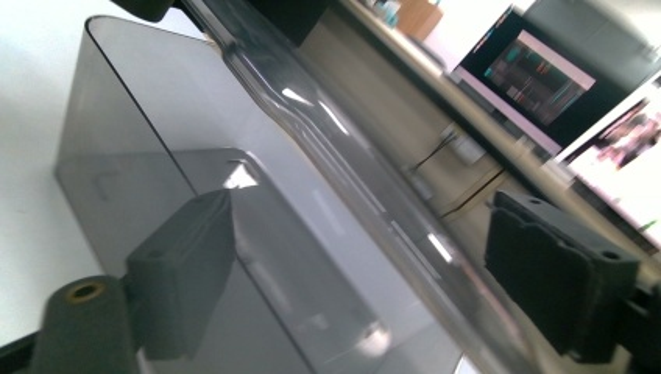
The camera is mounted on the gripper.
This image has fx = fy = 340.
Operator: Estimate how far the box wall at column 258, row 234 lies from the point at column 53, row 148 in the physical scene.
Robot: 14.5 centimeters
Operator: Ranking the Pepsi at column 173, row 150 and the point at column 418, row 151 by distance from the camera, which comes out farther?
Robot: not visible
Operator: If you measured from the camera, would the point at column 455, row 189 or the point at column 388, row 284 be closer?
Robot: the point at column 388, row 284
